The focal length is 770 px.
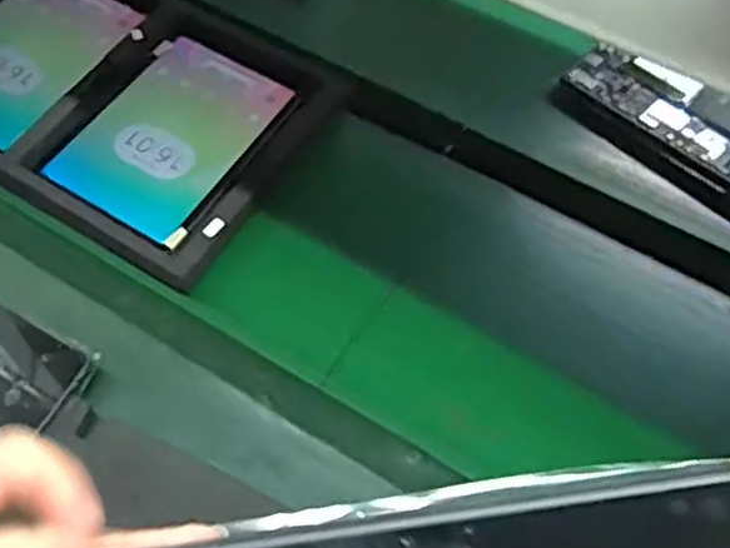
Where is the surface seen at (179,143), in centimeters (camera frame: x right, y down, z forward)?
(-18.9, -12.9, 75.9)

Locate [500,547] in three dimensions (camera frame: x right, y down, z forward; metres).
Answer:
(0.028, 0.059, 0.167)

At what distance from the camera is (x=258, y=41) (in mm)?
857

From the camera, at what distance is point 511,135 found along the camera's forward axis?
0.943m

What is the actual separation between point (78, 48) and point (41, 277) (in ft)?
0.940

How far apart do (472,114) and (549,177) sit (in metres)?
0.172

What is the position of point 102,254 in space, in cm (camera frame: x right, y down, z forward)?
(-24.4, -1.7, 68.0)

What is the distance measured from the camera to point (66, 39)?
82.1 centimetres

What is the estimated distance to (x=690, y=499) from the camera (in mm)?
166

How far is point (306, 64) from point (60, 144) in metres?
0.272

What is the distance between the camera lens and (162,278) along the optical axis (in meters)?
0.671

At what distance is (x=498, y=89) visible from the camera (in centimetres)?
94.4

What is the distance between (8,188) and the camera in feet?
2.315

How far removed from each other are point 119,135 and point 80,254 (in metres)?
0.141

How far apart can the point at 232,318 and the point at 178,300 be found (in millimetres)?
50

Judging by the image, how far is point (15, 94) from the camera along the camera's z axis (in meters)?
0.762

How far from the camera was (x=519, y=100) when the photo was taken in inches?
36.83
